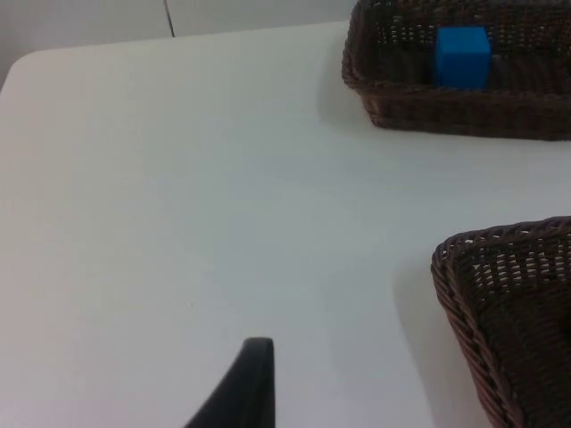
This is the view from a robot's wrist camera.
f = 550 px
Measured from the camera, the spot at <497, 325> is 43.1cm away.
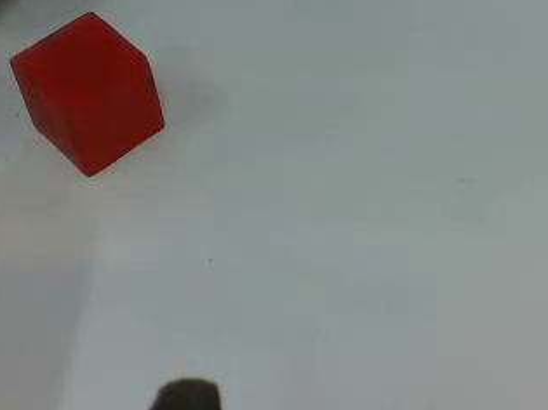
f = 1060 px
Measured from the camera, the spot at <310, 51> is 55.2cm away.
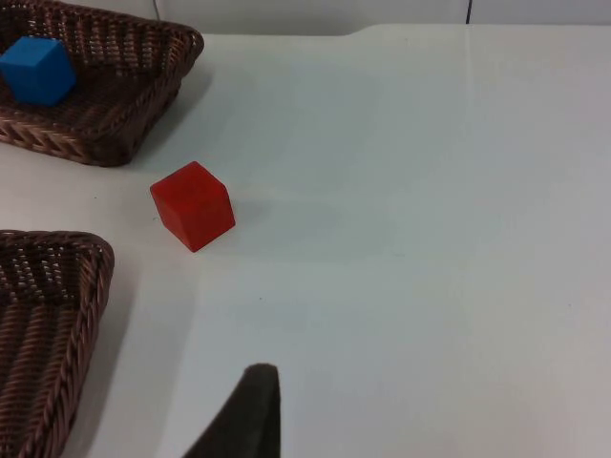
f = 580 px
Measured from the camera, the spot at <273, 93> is 65.4cm away.
